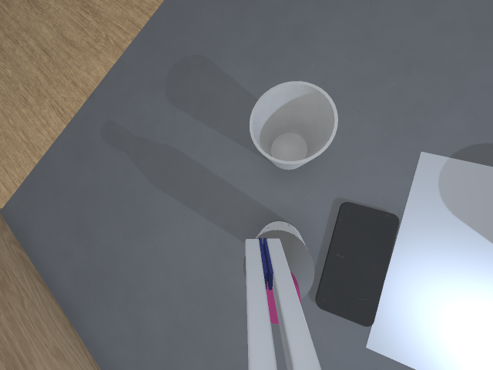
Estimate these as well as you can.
> how far ahead of the gripper tips is the cup located at [293, 123] along its axis
In meters, please. Number only.
0.185
> From the wrist camera, does the cup located at [293, 123] show up left or right of the gripper?
right
> With respect to the gripper, is pixel [122, 339] located on the left or on the right?
left
